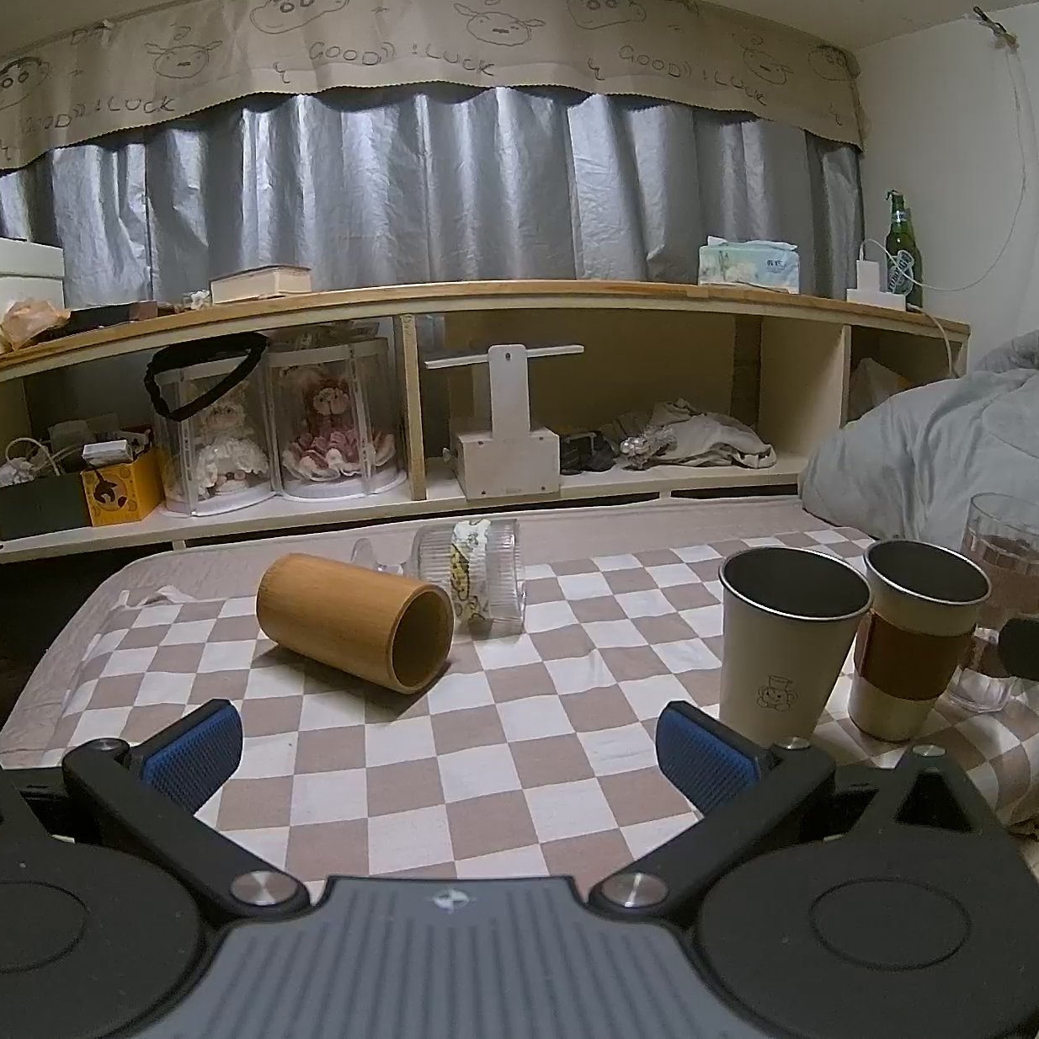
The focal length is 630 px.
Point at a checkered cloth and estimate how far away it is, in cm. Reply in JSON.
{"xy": [523, 767], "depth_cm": 32.3}
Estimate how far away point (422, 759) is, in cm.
33.3
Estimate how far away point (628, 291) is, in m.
0.751
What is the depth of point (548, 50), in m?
0.840
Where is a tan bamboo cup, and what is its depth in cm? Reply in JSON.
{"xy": [377, 626], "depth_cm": 36.4}
